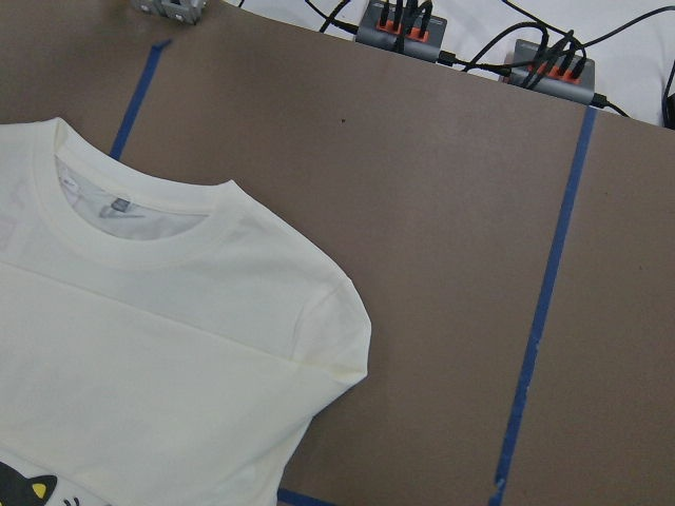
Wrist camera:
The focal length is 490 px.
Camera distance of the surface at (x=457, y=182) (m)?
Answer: 0.44 m
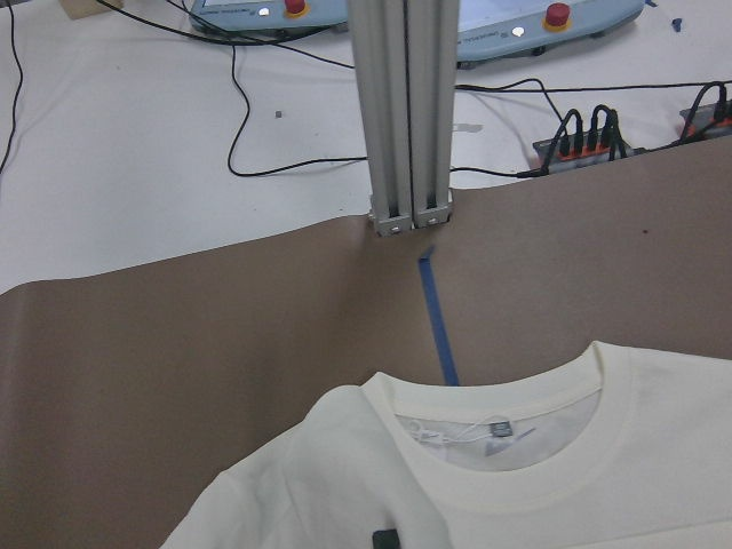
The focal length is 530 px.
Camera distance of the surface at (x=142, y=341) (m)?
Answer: 0.45 m
